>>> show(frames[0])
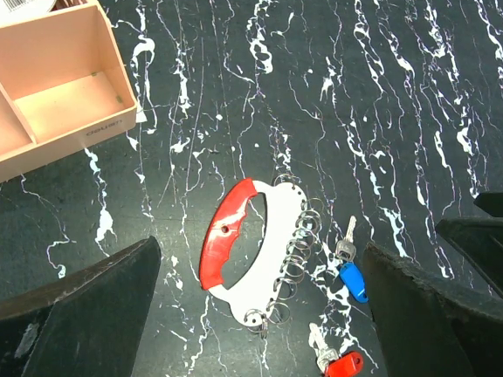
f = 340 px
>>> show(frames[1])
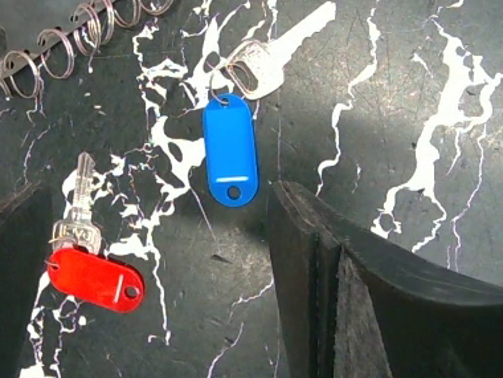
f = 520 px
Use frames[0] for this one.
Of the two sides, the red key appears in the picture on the right.
